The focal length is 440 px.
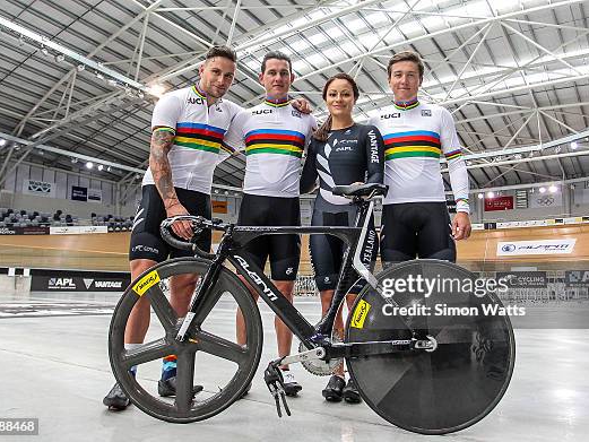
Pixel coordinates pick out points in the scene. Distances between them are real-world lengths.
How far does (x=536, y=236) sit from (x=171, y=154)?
12698mm

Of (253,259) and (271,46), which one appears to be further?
(271,46)

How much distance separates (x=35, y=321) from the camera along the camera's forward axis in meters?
6.18

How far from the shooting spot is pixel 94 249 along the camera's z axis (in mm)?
18326

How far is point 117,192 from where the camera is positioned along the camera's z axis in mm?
31749

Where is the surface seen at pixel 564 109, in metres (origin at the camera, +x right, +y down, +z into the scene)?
(12.70, -5.26, 20.33)

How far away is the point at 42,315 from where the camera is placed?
7.16 metres

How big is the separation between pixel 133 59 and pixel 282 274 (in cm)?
1564

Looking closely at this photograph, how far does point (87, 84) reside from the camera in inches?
755

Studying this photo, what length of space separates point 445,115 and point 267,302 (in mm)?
1690

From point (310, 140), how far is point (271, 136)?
0.25 m

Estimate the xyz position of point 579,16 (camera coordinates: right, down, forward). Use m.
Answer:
(9.19, -6.60, 13.94)

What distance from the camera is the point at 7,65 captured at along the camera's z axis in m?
17.7

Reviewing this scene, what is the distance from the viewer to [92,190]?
30.4 meters

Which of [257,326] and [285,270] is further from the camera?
[285,270]

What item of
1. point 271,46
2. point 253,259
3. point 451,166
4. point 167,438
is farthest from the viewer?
point 271,46

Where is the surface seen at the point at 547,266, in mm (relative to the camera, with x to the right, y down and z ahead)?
(7087, 1265, 12123)

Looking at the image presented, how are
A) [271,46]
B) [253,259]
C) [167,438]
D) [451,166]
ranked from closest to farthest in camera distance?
[167,438] → [253,259] → [451,166] → [271,46]

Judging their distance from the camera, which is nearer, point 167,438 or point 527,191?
point 167,438

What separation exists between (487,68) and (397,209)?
1685cm

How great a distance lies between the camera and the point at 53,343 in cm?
424

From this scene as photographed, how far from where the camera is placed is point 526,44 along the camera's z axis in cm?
1527

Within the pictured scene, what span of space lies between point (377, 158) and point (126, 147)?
25.9 meters
